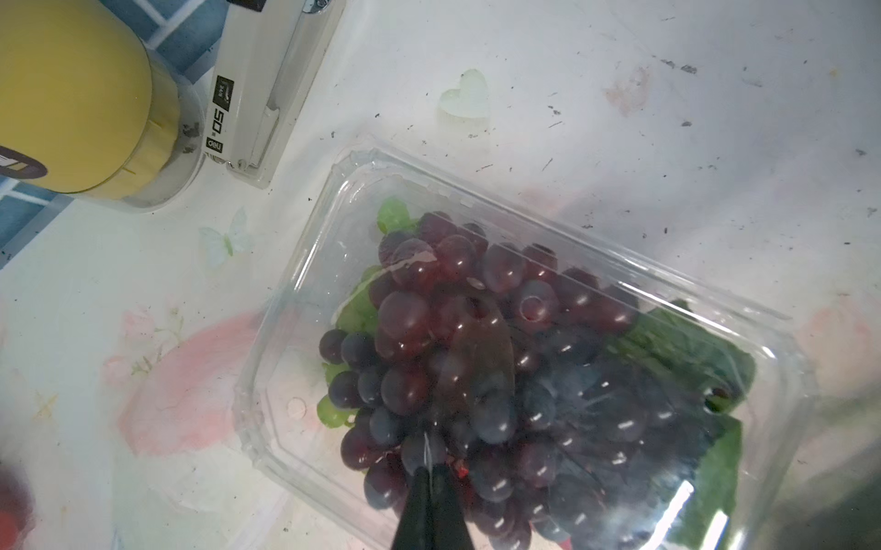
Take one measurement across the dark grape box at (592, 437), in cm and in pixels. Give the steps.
Actual span ≈ 32.0 cm
Endpoints: (273, 301), (766, 511)
Span in pixels = √((766 - 273)² + (511 - 301)²) = 536 px
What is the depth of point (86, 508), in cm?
22.7
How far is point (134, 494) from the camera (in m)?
0.222
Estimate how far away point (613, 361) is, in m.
0.120
